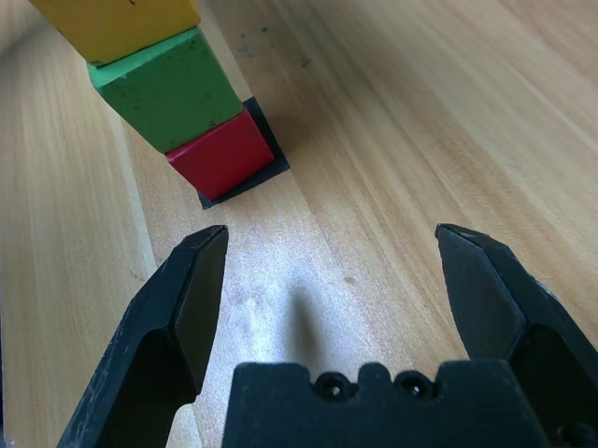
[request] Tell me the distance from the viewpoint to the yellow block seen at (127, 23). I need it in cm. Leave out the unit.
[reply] 11.3
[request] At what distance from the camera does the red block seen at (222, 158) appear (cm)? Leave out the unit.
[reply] 16.7
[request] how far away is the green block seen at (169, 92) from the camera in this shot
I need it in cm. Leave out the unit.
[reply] 13.0
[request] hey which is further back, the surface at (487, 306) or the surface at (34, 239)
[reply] surface at (34, 239)
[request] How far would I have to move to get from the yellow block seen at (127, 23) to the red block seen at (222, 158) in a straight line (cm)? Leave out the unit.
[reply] 6.6
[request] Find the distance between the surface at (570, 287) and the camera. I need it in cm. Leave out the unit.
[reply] 13.3
